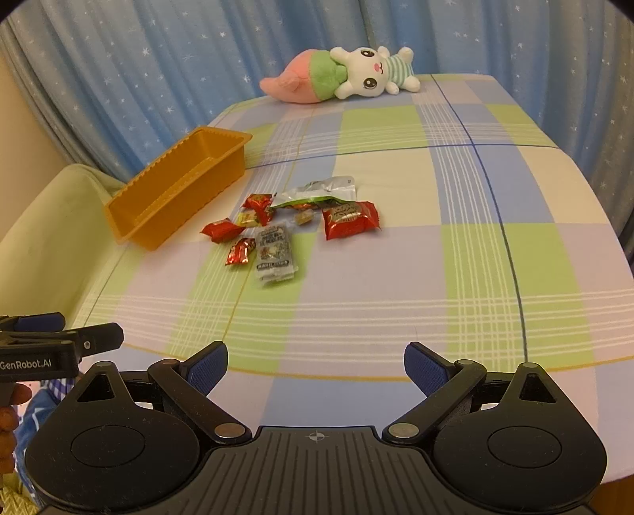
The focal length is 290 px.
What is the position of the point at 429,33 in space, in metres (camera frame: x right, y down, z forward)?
(0.316, -0.672, 0.573)

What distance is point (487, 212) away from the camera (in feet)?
0.993

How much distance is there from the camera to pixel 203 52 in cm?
70.9

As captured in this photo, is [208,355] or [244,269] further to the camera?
[244,269]

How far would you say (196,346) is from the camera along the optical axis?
30.2 cm

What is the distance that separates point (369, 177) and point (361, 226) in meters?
0.113

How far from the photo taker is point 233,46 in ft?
2.240

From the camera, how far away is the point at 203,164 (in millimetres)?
565

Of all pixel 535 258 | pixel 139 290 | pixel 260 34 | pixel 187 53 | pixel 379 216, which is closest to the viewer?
pixel 535 258

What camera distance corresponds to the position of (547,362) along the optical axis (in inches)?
7.43

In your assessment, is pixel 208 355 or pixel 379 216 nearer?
pixel 208 355

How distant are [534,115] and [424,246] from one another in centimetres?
86.7

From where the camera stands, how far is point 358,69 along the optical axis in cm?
51.8

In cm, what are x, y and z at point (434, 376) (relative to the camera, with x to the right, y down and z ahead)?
(4.3, 3.7, 9.9)

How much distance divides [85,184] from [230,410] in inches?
53.85

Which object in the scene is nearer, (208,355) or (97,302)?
(208,355)

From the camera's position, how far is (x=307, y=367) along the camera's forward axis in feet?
0.840

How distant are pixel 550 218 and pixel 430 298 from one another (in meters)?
0.196

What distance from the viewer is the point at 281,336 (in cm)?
28.3

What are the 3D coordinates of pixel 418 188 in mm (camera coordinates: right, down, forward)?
(132, -112, 357)

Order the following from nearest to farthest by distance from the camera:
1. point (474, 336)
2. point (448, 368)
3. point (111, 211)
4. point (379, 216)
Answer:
point (448, 368)
point (474, 336)
point (379, 216)
point (111, 211)

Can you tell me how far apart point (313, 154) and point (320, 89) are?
0.221m

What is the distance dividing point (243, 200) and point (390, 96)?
0.407m
